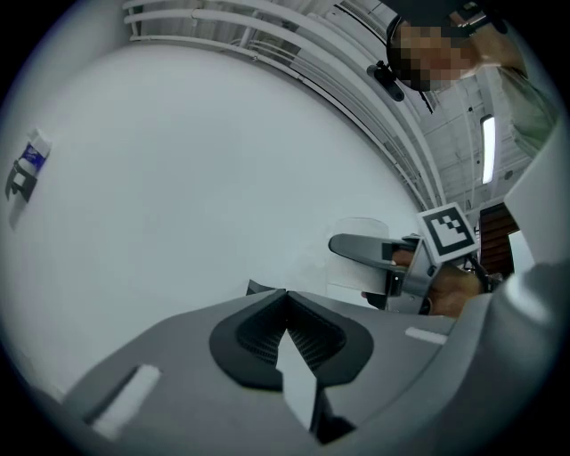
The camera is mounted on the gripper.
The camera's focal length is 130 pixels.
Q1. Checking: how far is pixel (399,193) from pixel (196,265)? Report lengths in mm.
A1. Straight line: 1833 mm.

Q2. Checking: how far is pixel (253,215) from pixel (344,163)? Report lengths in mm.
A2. Straight line: 691 mm.

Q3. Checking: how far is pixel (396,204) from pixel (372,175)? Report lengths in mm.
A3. Straight line: 444 mm.

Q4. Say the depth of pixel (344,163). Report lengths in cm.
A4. 75.9 cm from the camera.

